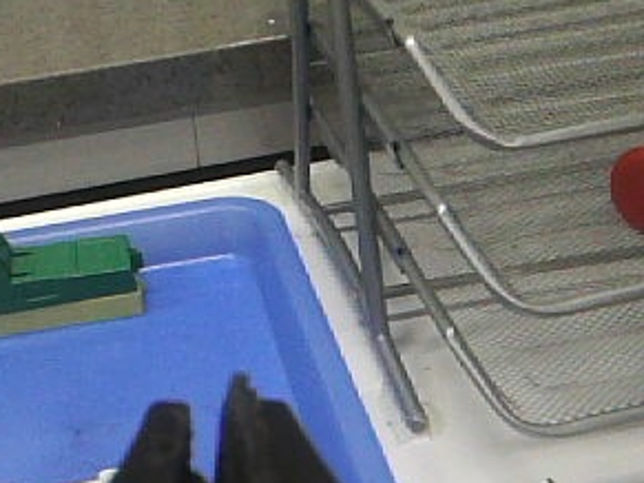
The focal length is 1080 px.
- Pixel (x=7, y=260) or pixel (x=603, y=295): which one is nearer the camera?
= pixel (x=603, y=295)
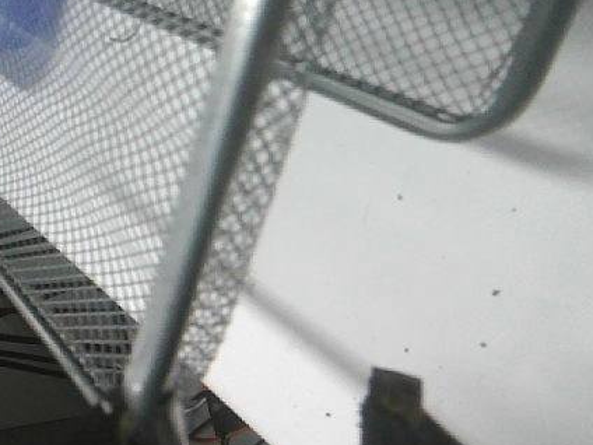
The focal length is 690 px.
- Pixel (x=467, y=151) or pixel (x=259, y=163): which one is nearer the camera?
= pixel (x=259, y=163)
